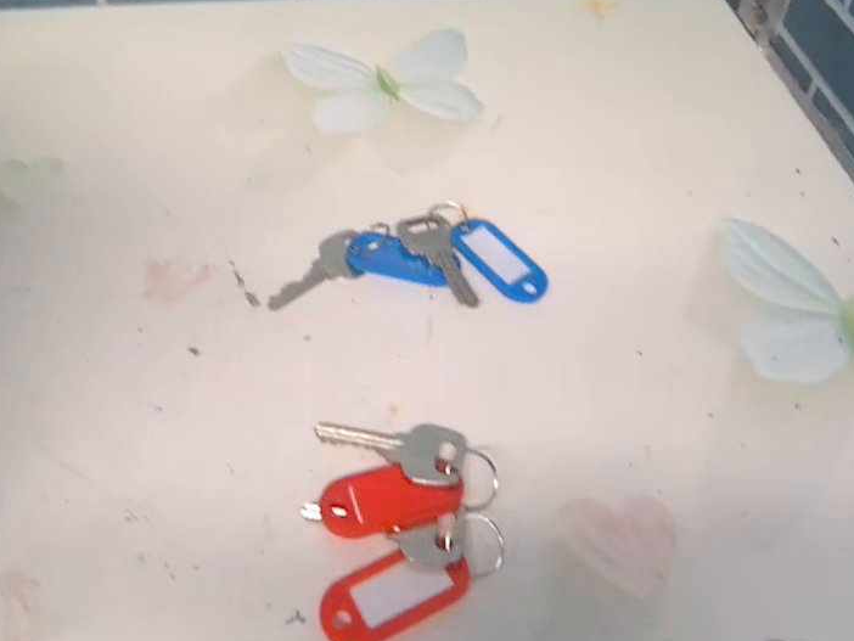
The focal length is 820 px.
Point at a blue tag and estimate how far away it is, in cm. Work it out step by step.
Location: (481, 240)
Endpoints: (460, 225), (540, 299)
Size in the image = √((540 − 460)² + (299 − 225)²) = 109 px
Real size ≈ 4.7 cm
Distance = focal length × real size / size in the image = 820 × 4.7 / 109 = 35.4 cm
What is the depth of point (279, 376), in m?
0.316
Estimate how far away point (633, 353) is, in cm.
32.2
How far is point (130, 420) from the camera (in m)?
0.303
